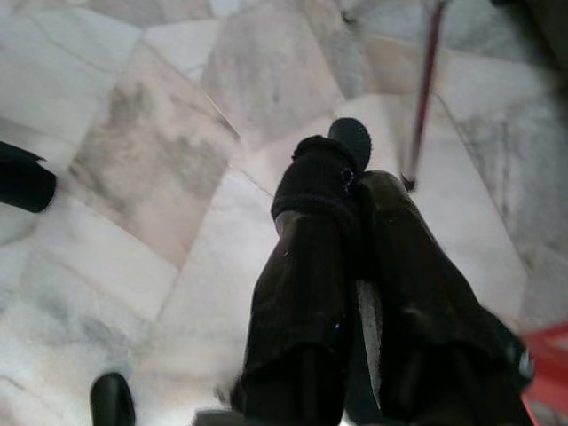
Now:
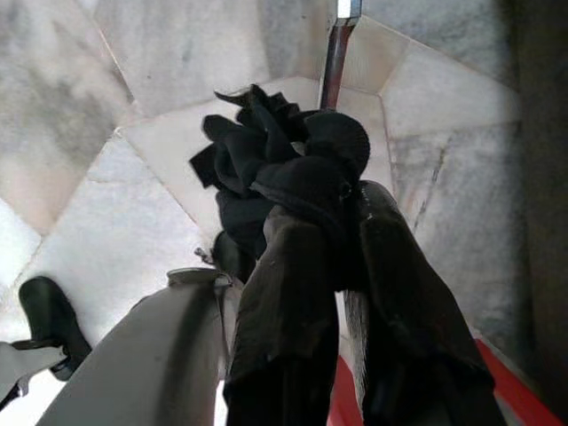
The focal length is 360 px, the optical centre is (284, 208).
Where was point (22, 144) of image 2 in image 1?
[154, 192]
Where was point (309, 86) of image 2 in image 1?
[378, 99]
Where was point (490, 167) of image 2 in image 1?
[551, 128]
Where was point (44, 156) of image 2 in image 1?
[173, 198]
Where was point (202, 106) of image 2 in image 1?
[298, 132]
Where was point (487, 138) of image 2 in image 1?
[538, 107]
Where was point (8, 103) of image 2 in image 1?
[140, 162]
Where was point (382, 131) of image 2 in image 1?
[449, 120]
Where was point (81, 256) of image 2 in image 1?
[215, 279]
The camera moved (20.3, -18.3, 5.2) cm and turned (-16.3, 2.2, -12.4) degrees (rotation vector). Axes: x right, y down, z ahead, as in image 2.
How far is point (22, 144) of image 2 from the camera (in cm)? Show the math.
Same point in image 1: (154, 192)
Lens distortion: small
With the camera's turn undone = (154, 192) rotated by (16.3, -2.2, 12.4) degrees = (147, 52)
Disparity in x = 147 - 22 = 125 px
Pixels from centre = 147 - 284 = -137 px
Depth = (focal length * move right - pixels from centre * move ahead) / disparity = (360 * 20.3 - (-137) * 5.2) / 125 = (7308 - (-712.4)) / 125 = 8020.4 / 125 = 64.2 cm
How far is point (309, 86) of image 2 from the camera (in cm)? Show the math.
Same point in image 1: (378, 99)
Lens distortion: small
With the camera's turn undone = (378, 99) rotated by (16.3, -2.2, 12.4) degrees = (410, 2)
Disparity in x = 410 - 309 = 101 px
Pixels from centre = 410 - 284 = 126 px
Depth = (focal length * move right - pixels from centre * move ahead) / disparity = (360 * 20.3 - 126 * 5.2) / 101 = (7308 - 655.2) / 101 = 6652.8 / 101 = 65.9 cm
